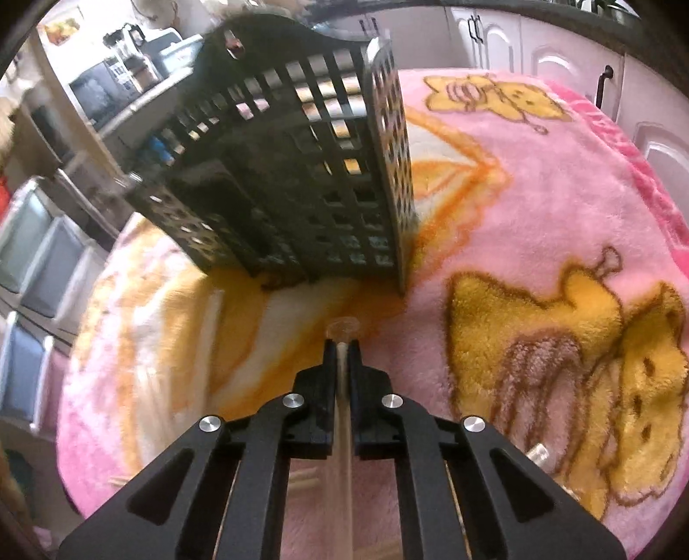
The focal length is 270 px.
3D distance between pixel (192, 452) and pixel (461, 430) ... 0.07 m
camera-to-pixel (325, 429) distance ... 0.07 m
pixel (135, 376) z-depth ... 0.18 m
